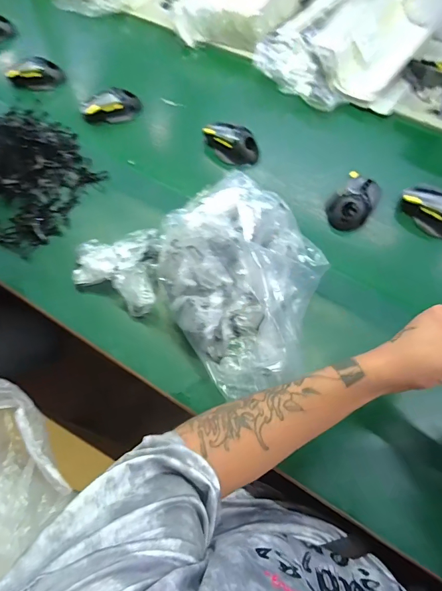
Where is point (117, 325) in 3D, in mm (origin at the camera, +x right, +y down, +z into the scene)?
(-159, 47, 558)

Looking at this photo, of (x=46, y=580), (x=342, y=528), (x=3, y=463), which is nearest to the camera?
(x=46, y=580)

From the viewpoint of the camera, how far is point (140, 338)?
551 mm

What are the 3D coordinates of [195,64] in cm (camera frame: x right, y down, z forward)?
(-6.1, -51.7, 88.5)

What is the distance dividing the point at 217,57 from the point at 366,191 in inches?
19.19

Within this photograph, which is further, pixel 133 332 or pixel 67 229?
pixel 67 229

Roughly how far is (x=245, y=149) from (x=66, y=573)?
2.173 ft

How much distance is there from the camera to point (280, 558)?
304 mm

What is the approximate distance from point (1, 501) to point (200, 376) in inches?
13.63

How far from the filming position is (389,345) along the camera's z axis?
1.252 feet

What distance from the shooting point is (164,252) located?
0.52 m

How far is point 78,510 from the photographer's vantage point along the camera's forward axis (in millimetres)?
261

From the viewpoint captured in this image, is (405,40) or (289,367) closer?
(289,367)

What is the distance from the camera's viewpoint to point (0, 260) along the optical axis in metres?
0.59

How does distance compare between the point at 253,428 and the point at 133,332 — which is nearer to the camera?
the point at 253,428

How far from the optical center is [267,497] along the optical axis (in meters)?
0.51

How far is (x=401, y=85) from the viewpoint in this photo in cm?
79.6

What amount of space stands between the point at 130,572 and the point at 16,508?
404 mm

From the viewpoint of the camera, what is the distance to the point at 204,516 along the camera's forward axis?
29.8 cm

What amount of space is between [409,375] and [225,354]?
235 millimetres

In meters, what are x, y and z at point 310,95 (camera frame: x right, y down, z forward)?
(0.166, -0.374, 0.743)

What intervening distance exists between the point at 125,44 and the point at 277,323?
0.84 metres

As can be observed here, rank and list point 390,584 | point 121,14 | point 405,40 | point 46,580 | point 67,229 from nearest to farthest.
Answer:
point 46,580
point 390,584
point 67,229
point 405,40
point 121,14
